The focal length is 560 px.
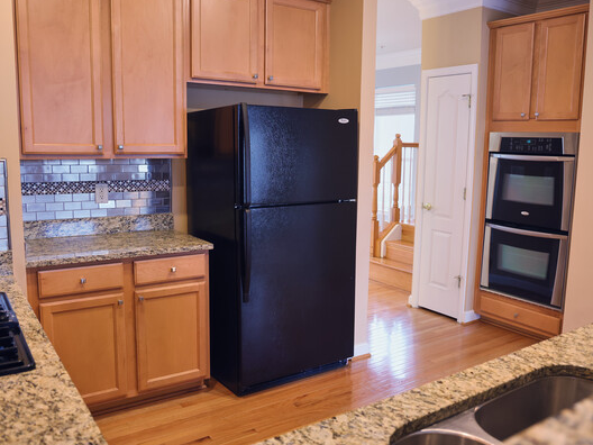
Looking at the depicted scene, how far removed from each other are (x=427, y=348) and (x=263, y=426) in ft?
5.09

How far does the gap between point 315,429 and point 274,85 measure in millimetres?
2682

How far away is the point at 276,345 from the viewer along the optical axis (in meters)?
3.23

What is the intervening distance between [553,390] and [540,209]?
280cm

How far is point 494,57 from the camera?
4.19 m

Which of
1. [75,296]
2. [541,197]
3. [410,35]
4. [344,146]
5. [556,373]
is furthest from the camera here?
[410,35]

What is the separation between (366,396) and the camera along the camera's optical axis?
126 inches

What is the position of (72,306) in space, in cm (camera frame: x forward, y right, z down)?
(276, -110, 41)

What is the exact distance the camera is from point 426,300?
15.7 feet

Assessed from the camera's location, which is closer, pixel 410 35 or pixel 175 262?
pixel 175 262

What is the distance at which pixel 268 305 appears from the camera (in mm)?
3161

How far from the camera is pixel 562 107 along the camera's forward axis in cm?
381

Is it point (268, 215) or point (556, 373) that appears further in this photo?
point (268, 215)

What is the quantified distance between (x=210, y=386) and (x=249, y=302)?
2.03 ft

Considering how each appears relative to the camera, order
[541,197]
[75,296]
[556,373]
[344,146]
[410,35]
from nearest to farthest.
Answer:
[556,373] → [75,296] → [344,146] → [541,197] → [410,35]

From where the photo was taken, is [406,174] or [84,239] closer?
[84,239]

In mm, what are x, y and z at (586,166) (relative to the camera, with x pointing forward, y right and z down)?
(3581, 1892, -362)

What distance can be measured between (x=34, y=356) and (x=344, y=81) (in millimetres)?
2615

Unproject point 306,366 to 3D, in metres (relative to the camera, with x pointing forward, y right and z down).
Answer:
(3.37, 0.06, 0.87)

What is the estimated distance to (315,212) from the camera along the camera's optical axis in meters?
3.25

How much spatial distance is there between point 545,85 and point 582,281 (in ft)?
4.54

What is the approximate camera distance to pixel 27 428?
1.13m

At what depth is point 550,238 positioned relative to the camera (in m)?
3.88
